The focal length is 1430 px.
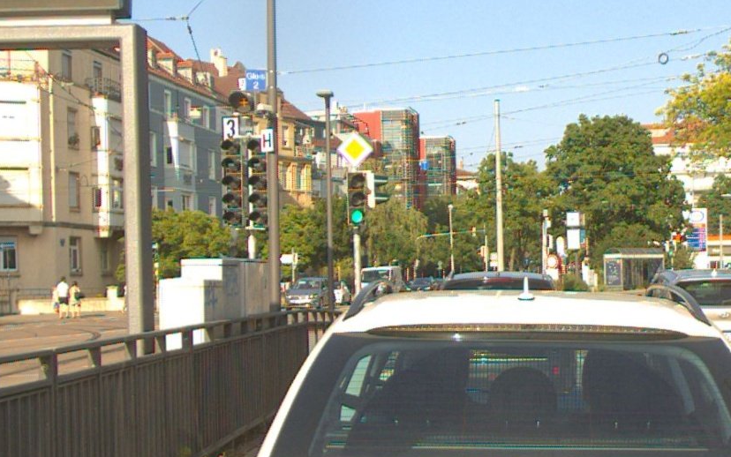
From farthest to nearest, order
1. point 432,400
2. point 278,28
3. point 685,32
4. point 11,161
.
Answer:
point 11,161 → point 685,32 → point 278,28 → point 432,400

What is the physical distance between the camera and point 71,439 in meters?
6.79

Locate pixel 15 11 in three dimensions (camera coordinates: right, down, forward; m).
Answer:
(-2.04, -1.21, 8.73)

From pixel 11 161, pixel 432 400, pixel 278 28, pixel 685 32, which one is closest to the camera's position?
pixel 432 400

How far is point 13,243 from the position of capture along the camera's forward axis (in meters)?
73.4

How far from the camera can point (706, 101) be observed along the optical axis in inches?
2684

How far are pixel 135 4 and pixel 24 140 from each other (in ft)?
229

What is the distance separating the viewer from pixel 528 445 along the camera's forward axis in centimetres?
355

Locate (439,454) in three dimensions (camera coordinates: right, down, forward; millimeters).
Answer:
(184, 537, 3543)

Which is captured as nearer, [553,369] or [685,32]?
[553,369]

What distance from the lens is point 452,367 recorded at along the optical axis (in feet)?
12.2

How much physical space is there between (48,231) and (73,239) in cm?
321

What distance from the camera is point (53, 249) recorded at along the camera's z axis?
78.2 meters

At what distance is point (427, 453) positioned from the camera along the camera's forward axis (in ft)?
11.6

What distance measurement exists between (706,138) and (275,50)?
56.5 metres

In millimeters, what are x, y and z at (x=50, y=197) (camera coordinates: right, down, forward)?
(-16554, -1550, 78199)

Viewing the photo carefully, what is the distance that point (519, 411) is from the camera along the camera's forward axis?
3.71 meters

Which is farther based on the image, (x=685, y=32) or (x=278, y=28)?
(x=685, y=32)

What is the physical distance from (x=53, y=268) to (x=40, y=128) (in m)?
7.07

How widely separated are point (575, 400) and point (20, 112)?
7584 centimetres

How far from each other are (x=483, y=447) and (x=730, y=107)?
65.7 meters

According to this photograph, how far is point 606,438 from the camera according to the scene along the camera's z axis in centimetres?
356
